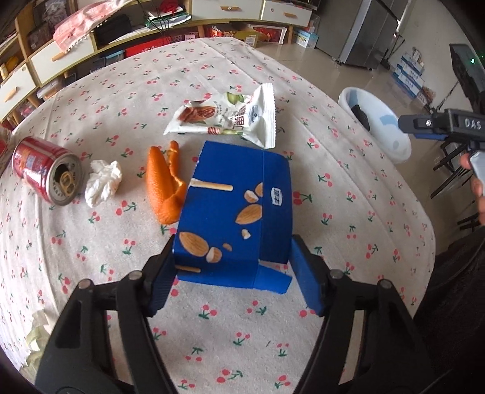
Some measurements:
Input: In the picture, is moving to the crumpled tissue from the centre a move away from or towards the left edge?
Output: towards
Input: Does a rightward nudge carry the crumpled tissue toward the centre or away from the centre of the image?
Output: toward the centre
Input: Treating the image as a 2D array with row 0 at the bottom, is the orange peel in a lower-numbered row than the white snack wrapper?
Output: yes
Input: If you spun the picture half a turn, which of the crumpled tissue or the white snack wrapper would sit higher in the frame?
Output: the crumpled tissue
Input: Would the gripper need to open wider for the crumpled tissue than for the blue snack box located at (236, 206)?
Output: no
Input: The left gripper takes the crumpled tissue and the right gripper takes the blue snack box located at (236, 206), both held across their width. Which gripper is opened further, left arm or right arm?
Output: right arm
